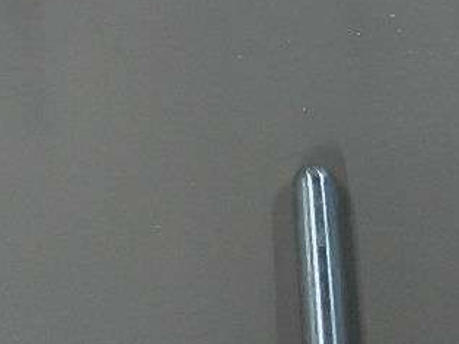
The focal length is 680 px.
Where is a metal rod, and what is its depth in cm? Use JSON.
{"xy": [316, 190], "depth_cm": 37.2}
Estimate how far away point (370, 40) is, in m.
0.408
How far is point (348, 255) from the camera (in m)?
0.379
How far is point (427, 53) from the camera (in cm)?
40.9
